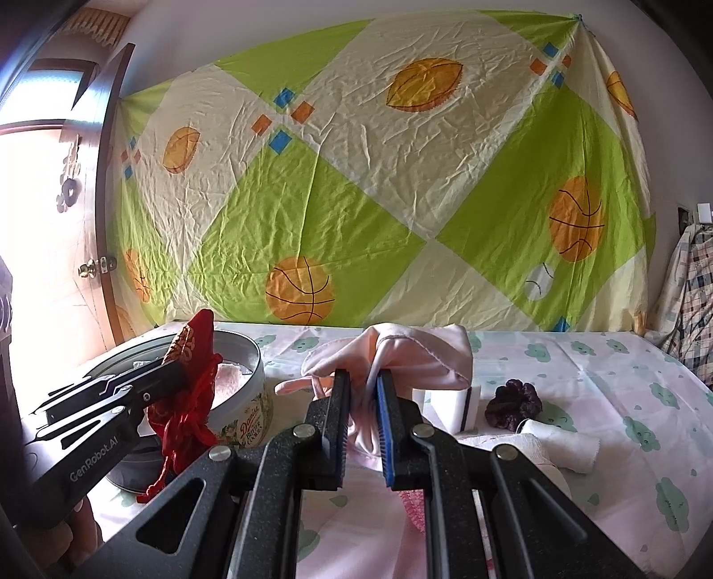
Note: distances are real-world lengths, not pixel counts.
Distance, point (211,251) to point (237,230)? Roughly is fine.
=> 90 mm
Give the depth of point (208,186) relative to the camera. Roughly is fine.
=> 491 mm
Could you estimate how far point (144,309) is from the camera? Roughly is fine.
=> 681 mm
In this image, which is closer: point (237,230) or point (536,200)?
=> Point (536,200)
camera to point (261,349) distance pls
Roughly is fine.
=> 469 mm
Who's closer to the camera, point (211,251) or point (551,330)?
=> Point (551,330)
